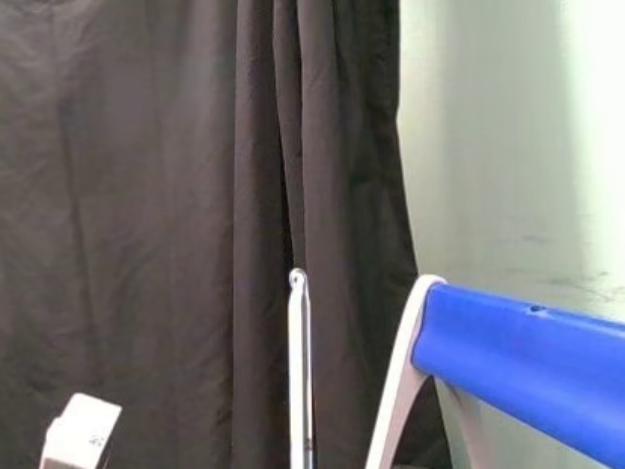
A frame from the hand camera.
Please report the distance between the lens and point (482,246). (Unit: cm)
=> around 110.0 cm
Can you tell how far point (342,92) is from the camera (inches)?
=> around 37.3 in
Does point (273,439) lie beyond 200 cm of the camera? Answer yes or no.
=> no
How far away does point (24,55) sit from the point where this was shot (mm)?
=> around 1187 mm
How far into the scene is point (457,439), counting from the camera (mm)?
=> around 1123 mm
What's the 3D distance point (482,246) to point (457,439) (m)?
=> around 0.370 m
